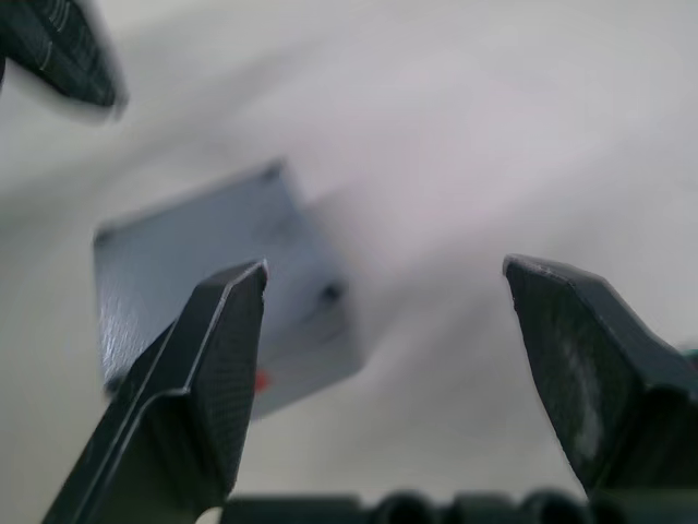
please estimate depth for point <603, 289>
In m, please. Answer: 0.074 m
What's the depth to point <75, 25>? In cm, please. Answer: 11.9 cm
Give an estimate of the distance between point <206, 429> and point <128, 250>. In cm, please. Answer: 11.3 cm
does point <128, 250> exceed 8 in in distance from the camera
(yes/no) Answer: No
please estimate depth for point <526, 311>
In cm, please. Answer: 9.0 cm
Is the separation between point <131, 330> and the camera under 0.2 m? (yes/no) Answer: Yes
